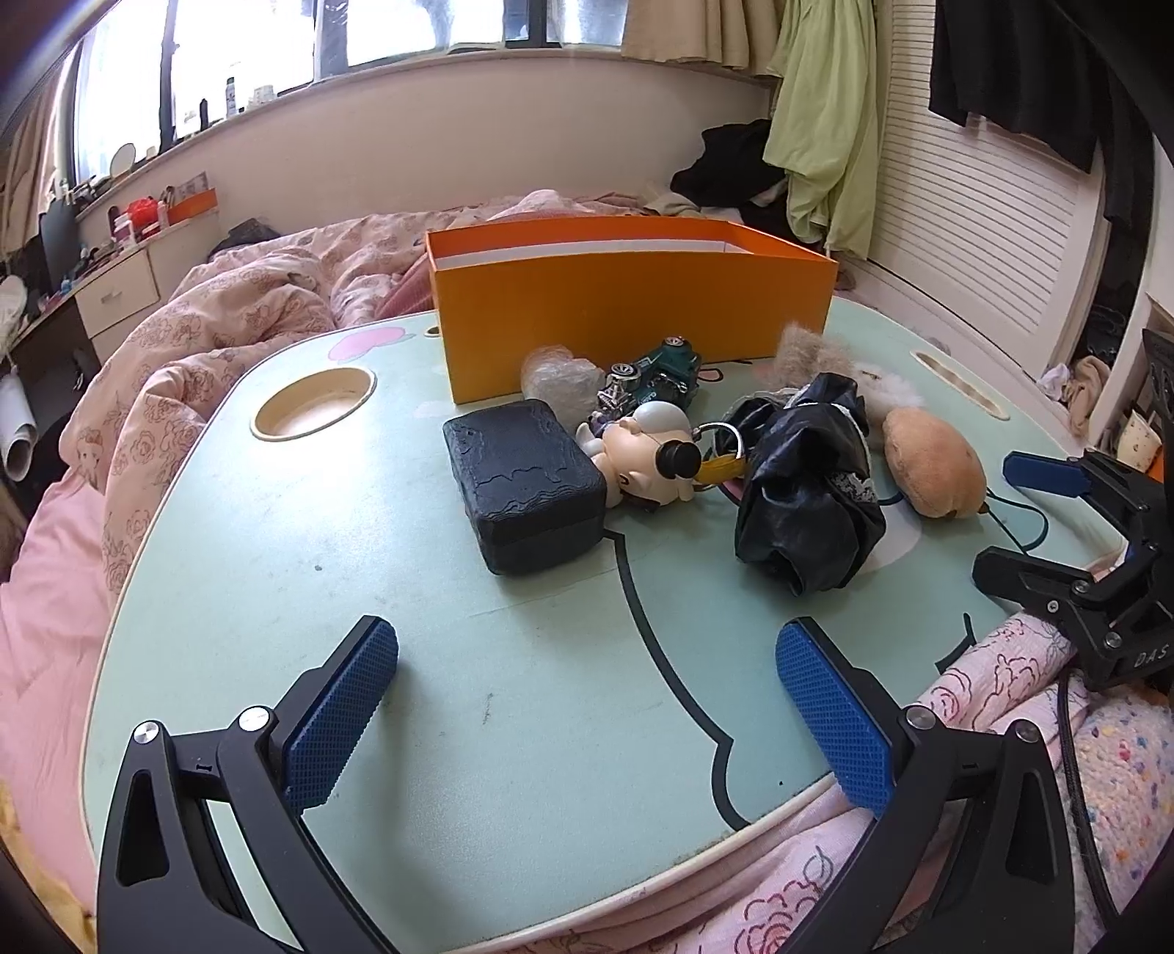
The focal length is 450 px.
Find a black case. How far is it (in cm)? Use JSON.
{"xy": [536, 498], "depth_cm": 12.5}
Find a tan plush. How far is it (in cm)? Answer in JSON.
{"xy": [935, 465], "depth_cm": 13.9}
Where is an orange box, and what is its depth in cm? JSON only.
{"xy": [605, 286], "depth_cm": 18.7}
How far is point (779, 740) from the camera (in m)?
0.10
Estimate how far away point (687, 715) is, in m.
0.10
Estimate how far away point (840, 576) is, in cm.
11.7
